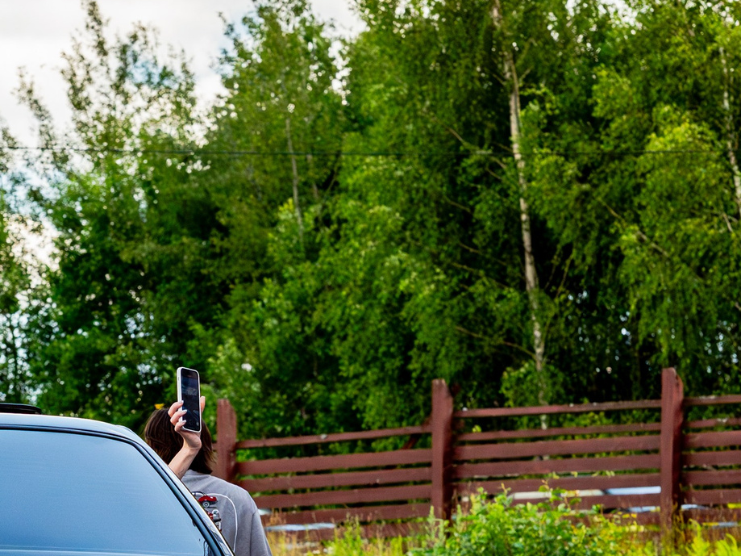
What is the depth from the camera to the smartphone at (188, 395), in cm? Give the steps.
Edge pixels: (187, 366), (192, 430)
True size across the line of sight: about 16.2 cm
Apparent size = sqrt((192 - 187)^2 + (430 - 366)^2) = 64 px
Focal length: about 4870 px
Depth = focal length * true size / apparent size = 4870 * 16.2 / 64 = 1232.7 cm
